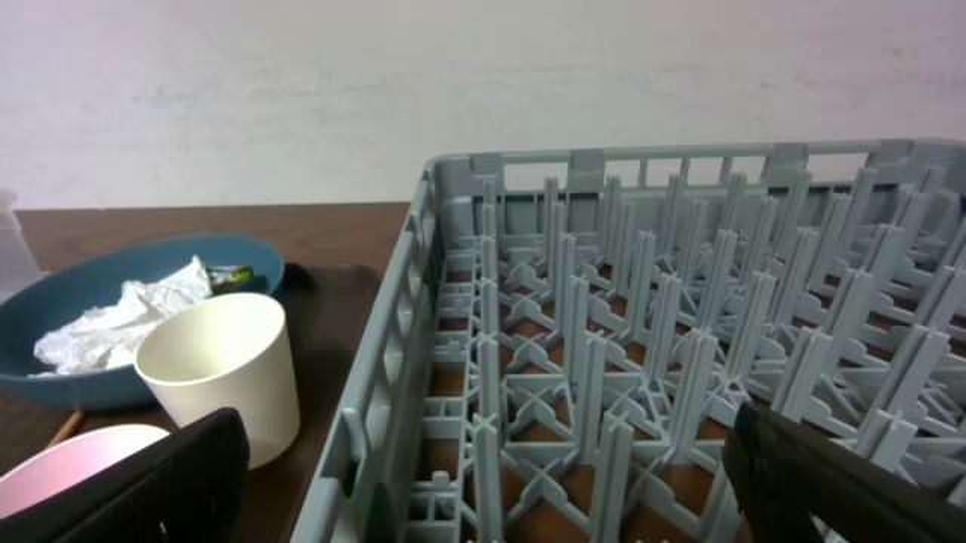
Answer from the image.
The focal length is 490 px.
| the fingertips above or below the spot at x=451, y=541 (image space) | Above |
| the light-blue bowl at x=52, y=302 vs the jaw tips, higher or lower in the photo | Higher |
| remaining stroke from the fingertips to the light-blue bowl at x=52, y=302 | 26 cm |
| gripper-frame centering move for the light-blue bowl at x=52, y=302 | Left: 34 cm, down: 11 cm |
